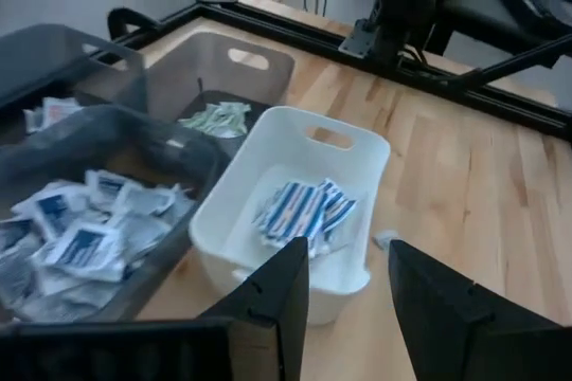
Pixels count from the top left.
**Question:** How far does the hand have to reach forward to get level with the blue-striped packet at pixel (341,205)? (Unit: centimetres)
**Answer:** Around 24.7 cm to go.

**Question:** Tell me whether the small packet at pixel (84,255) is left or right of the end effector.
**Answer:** Left.

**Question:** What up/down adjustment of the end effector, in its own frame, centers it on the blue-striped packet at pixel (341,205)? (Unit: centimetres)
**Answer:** Move the gripper 8.3 cm down.

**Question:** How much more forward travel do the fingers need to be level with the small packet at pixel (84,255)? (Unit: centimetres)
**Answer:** Close to 12.9 cm.

